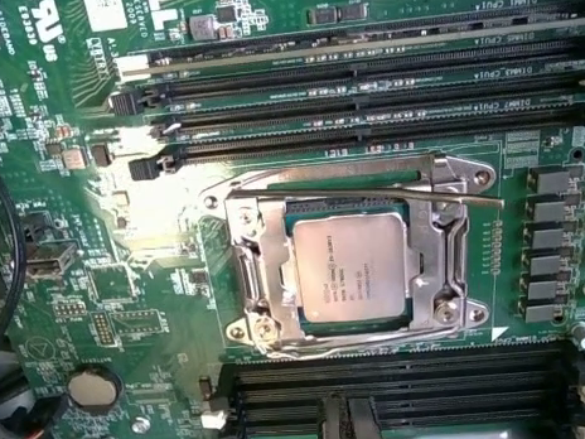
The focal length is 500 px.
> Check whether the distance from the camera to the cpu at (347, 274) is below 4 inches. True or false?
False
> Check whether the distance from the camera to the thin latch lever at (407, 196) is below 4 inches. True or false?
False
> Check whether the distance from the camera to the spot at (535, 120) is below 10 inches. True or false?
True
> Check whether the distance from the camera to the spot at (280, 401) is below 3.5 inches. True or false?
False
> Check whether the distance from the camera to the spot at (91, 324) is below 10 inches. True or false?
True
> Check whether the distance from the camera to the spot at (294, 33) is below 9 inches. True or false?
True
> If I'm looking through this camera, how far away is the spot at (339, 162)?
6.7 inches
